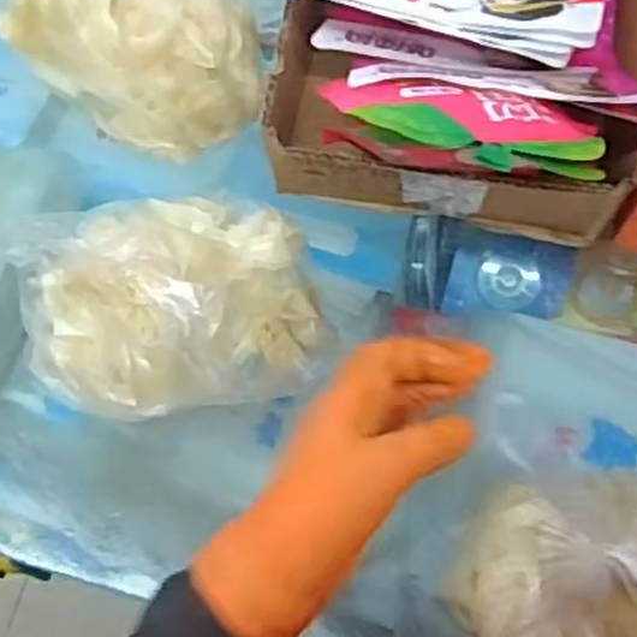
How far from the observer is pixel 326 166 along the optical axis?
0.55m

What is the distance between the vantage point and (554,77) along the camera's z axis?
0.52m

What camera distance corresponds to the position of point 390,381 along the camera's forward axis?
450 mm

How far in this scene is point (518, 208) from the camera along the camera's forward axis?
57.8 cm

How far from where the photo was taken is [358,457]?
415 mm

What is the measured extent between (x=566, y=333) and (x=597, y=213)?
113 millimetres

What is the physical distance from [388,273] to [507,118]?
28.7 cm

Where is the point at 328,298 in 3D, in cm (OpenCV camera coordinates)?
(0.8, -1.7, 73.8)

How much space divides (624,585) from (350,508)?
145 millimetres

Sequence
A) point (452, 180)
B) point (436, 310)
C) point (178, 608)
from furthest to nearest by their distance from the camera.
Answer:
1. point (436, 310)
2. point (452, 180)
3. point (178, 608)

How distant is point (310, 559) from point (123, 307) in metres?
0.20

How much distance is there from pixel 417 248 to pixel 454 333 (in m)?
0.07

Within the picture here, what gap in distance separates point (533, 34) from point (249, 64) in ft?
0.62

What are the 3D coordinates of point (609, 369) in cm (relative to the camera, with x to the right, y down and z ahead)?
(19.9, 3.3, 63.8)

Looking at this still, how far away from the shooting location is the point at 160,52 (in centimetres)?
57.2

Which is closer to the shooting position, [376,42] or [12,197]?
[376,42]

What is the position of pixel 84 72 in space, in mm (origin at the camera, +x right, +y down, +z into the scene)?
(-151, -159, 572)

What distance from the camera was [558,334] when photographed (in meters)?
0.65

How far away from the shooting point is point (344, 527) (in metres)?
0.41

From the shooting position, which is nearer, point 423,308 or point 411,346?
point 411,346

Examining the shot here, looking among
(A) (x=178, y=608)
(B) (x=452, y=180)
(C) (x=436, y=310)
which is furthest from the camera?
(C) (x=436, y=310)

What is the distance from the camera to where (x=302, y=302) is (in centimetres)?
55.2

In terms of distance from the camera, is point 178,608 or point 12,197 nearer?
point 178,608
